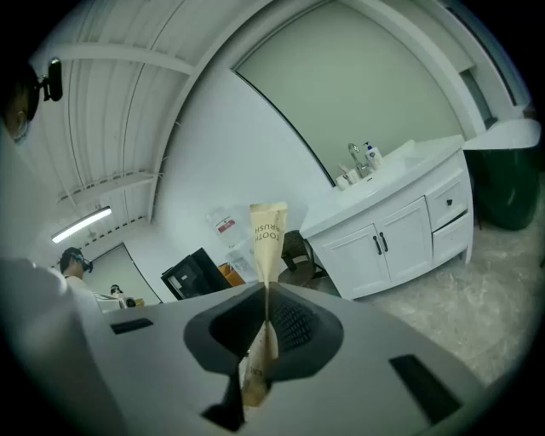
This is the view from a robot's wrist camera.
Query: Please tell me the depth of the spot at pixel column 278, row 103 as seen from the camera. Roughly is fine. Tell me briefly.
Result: 97 centimetres.
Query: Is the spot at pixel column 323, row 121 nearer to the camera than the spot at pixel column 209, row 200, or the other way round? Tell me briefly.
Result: It's the spot at pixel column 323, row 121.
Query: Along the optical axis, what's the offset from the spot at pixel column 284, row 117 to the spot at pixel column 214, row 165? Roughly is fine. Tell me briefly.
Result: 35 centimetres behind.
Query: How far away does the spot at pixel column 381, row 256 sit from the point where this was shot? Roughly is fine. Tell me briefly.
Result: Close to 55 centimetres.
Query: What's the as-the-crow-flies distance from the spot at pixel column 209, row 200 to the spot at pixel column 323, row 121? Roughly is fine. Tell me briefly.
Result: Around 155 centimetres, point to point.
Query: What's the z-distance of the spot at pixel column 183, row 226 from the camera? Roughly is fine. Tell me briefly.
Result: The camera is 221 centimetres from the spot at pixel column 183, row 226.
